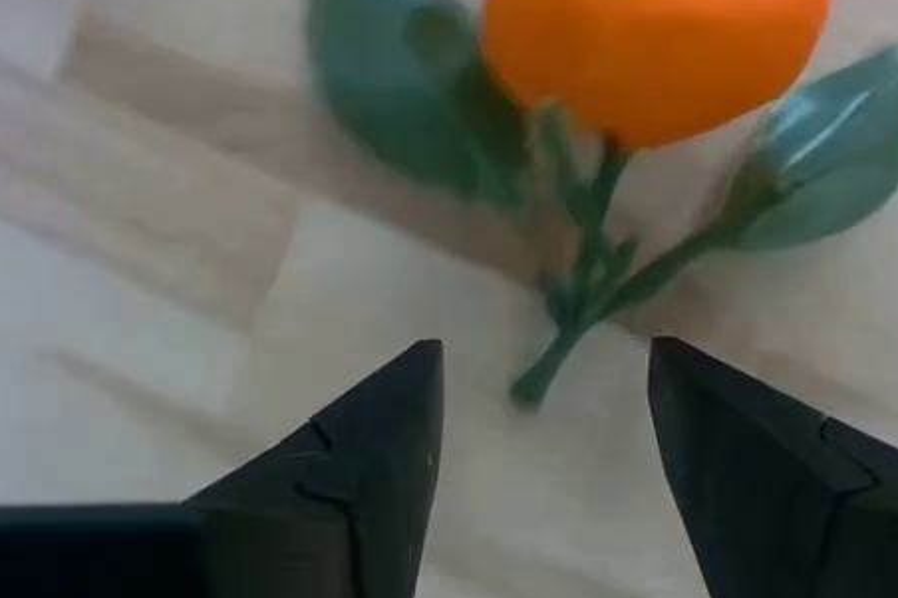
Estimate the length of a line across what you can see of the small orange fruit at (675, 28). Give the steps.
Real span ≈ 3.8 cm
Endpoints: (483, 28), (821, 28)
Span in the image = 821 - 483 = 338 px
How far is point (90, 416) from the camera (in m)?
0.116
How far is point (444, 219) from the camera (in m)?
0.111
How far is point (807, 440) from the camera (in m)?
0.071
